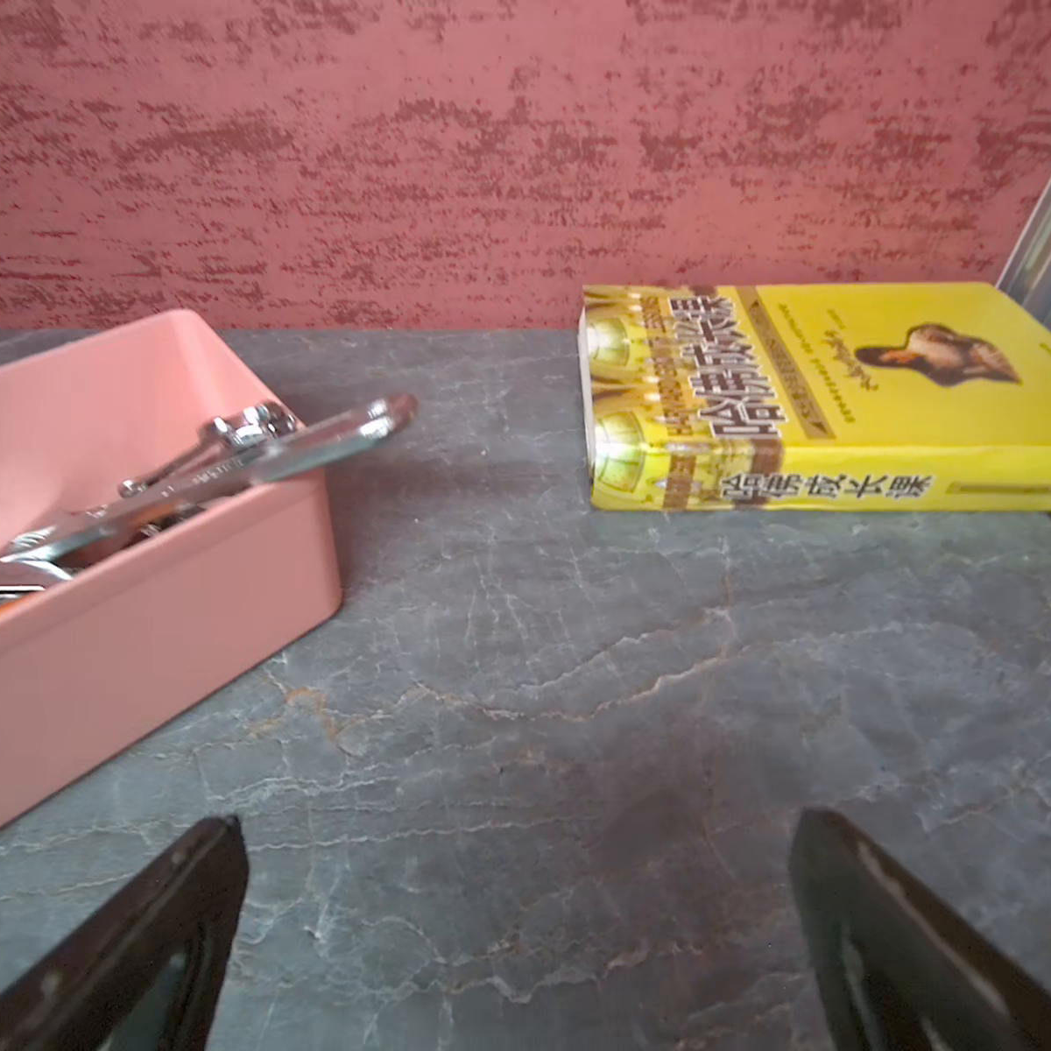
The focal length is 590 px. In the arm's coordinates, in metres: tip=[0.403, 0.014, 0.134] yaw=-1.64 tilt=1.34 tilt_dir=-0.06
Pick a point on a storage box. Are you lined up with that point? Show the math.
Storage box: at (43, 672)
Going straight down, the gripper lands at: (529, 1035)
Offset right in the picture ≈ -0.151 m
Offset up in the picture ≈ 0.072 m
Picture right, in the arm's axes = (cos(yaw), sin(yaw)) = (cos(-1.64), sin(-1.64)) = (-0.069, -0.998)
Picture up, in the arm's axes = (-sin(yaw), cos(yaw)) = (0.998, -0.069)
Move = offset right · picture right + offset up · picture up = -0.151 · (-0.069, -0.998) + 0.072 · (0.998, -0.069) = (0.082, 0.146) m
New position = tip + move = (0.403, 0.014) + (0.082, 0.146) = (0.485, 0.160) m
Distance to move = √(0.082² + 0.146²) = 0.167 m
Lined up (within 0.02 m)? 0.167 ≥ 0.02, so no
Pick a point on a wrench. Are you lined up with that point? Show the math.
Wrench: at (314, 445)
Going straight down, the gripper lands at: (529, 1035)
Offset right in the picture ≈ -0.066 m
Offset up in the picture ≈ 0.121 m
Picture right, in the arm's axes = (cos(yaw), sin(yaw)) = (cos(-1.64), sin(-1.64)) = (-0.069, -0.998)
Picture up, in the arm's axes = (-sin(yaw), cos(yaw)) = (0.998, -0.069)
Move = offset right · picture right + offset up · picture up = -0.066 · (-0.069, -0.998) + 0.121 · (0.998, -0.069) = (0.125, 0.058) m
New position = tip + move = (0.403, 0.014) + (0.125, 0.058) = (0.528, 0.072) m
Distance to move = √(0.125² + 0.058²) = 0.138 m
Lined up (within 0.02 m)? 0.138 ≥ 0.02, so no
